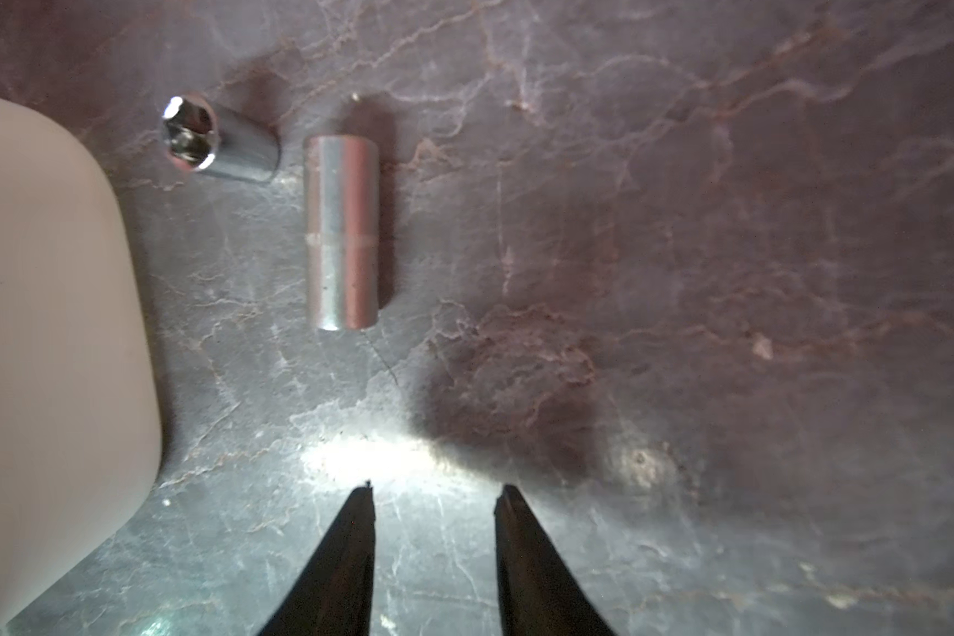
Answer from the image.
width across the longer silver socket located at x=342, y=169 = 0.7 inches
